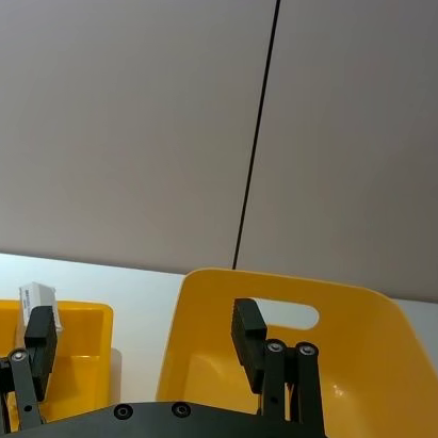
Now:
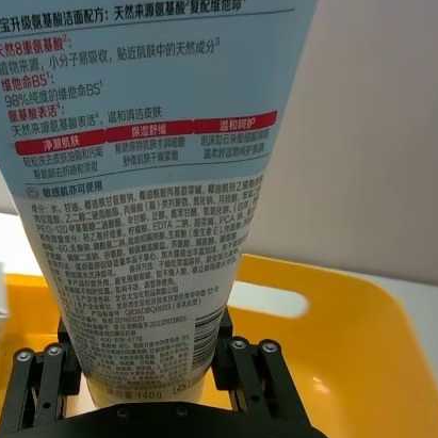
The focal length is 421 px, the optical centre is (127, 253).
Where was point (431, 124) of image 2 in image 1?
[411, 156]
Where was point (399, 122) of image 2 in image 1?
[383, 156]
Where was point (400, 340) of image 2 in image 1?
[403, 339]
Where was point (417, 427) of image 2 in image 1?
[425, 412]
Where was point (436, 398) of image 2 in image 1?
[437, 382]
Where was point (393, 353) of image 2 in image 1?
[399, 351]
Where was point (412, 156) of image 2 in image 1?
[401, 184]
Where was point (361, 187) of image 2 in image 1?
[360, 214]
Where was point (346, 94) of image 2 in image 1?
[335, 136]
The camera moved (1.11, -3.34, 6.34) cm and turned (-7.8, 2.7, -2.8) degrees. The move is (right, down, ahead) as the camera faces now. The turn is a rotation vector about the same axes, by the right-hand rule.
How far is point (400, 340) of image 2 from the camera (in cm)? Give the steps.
Match in image 1: (403, 339)
Lens distortion: small
With the camera's turn undone = (403, 339) rotated by (7.8, -2.7, 2.8) degrees = (367, 291)
Shift in y = 291 - 340 = -49 px
Pixels from centre = 291 - 253 = 38 px
Depth = (focal length × move down - pixels from centre × move ahead) / shift = (421 × (-3.34) - 38 × 6.34) / (-49) = (-1406.14 - 240.92) / (-49) = -1647.06 / (-49) = 33.6 cm
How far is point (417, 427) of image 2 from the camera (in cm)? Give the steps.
Match in image 1: (425, 412)
Lens distortion: small
With the camera's turn undone = (425, 412) rotated by (7.8, -2.7, 2.8) degrees = (379, 358)
Shift in y = 358 - 427 = -69 px
Pixels from centre = 358 - 253 = 105 px
Depth = (focal length × move down - pixels from centre × move ahead) / shift = (421 × (-3.34) - 105 × 6.34) / (-69) = (-1406.14 - 665.7) / (-69) = -2071.84 / (-69) = 30.0 cm
